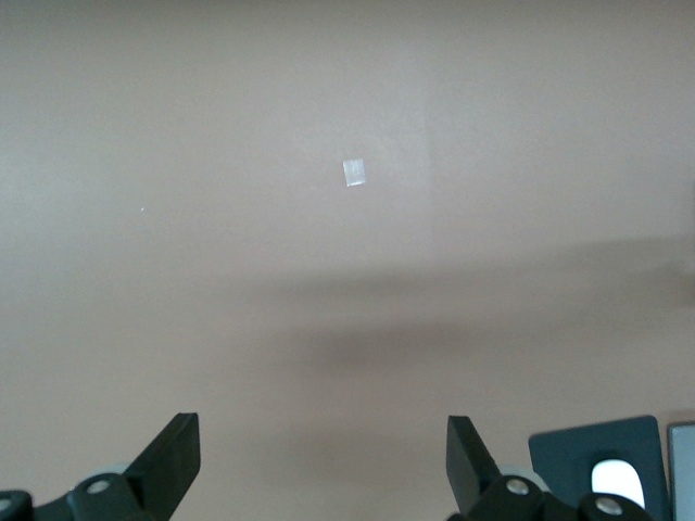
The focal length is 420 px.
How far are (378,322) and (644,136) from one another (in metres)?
0.384

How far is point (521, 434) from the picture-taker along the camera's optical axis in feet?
1.808

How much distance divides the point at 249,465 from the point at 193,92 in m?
0.502

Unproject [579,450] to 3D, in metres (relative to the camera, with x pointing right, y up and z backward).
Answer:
(0.300, -0.244, -0.547)

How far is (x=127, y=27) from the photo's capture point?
51.0 centimetres

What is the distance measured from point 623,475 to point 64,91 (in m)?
0.866

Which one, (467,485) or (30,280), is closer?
(467,485)

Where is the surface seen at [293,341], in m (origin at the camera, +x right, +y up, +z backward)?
(-0.076, -0.101, -0.557)

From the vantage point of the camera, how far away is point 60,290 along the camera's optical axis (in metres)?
0.571

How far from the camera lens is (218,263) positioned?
21.61 inches

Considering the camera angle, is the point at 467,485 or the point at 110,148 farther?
the point at 110,148

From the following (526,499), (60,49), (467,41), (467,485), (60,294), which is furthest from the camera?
(60,294)

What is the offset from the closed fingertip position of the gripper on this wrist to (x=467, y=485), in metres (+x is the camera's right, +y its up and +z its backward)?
(0.044, -0.002, 0.043)

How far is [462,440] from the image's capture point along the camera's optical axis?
0.128m

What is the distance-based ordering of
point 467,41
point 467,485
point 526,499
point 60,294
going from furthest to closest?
1. point 60,294
2. point 467,41
3. point 467,485
4. point 526,499

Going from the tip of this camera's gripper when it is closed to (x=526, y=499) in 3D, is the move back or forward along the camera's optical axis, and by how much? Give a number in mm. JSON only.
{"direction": "back", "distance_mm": 65}

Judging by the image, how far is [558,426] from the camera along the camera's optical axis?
0.545m

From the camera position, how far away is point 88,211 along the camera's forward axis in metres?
0.551

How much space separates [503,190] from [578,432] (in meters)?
0.330

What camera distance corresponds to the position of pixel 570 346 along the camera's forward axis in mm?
529

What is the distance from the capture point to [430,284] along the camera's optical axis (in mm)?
531

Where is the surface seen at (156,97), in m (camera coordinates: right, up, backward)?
(-0.242, 0.210, -0.521)

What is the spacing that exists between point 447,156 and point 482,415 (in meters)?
0.336

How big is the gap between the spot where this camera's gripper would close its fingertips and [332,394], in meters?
0.415

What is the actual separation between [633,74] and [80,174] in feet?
2.246

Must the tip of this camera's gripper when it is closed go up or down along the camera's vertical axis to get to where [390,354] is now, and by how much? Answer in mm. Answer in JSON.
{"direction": "down", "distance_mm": 54}
